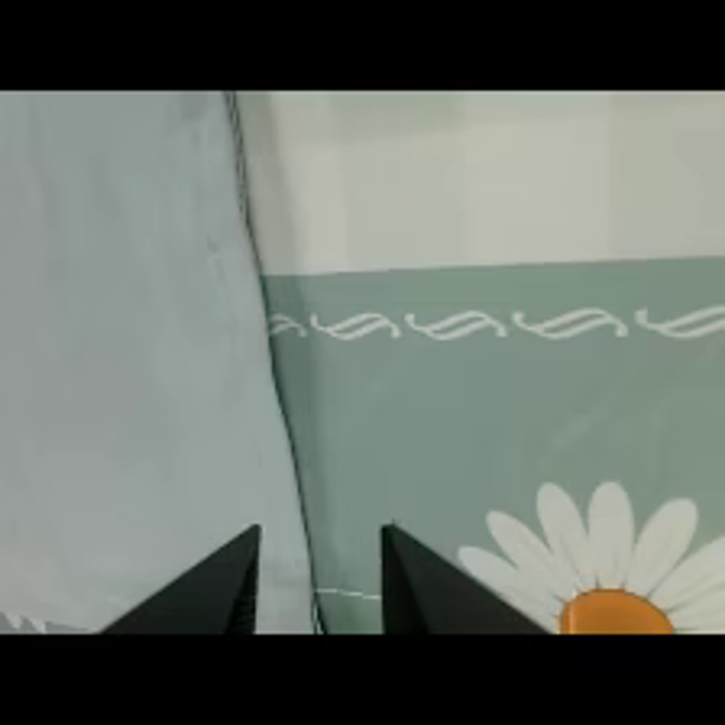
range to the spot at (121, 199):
26.7 centimetres.
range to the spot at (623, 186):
20.0 centimetres.
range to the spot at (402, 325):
24.4 centimetres.
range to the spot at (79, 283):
29.3 centimetres.
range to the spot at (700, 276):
20.3 centimetres.
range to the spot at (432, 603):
14.7 centimetres.
